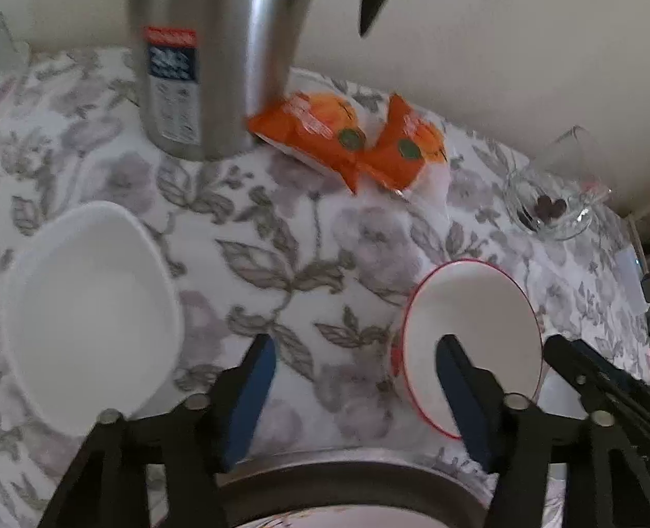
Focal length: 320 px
<question>Checking: how far is point x=99, y=388 from my camera right now in meters? Round it.</question>
<answer>0.16 metres</answer>
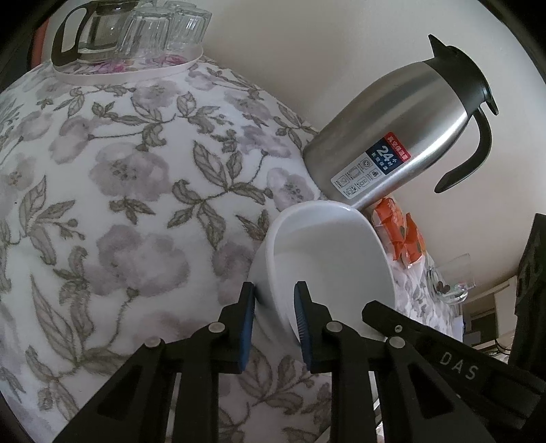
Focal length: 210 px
<question>Checking: how far is point x=267, y=356 from my camera right now in meters? Round it.</question>
<answer>0.14 metres</answer>
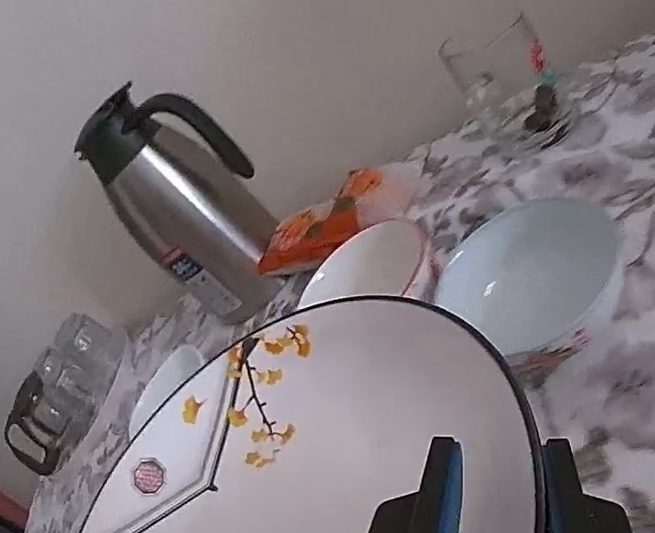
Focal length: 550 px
<question>Checking: how far is point x=259, y=257 from my camera right now in meters? Round it.</question>
<answer>0.58 metres</answer>
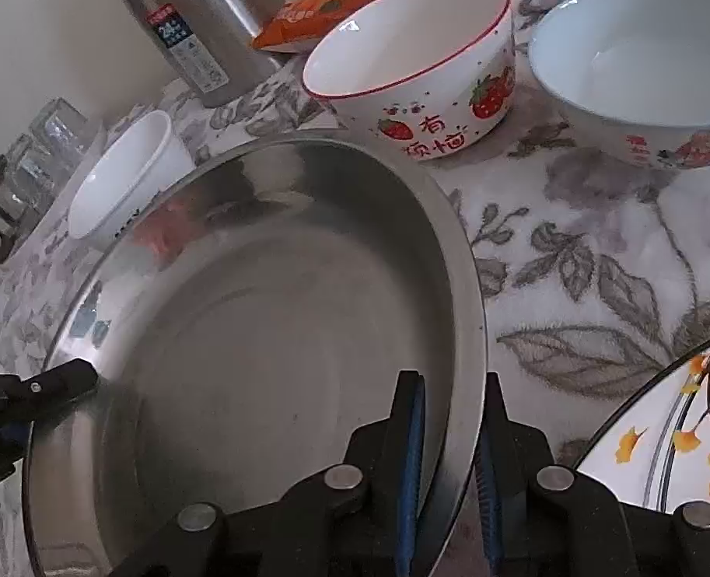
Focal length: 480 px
<question>Checking: how far is point x=327, y=172 from my camera right now in meters? Round it.</question>
<answer>0.19 metres</answer>
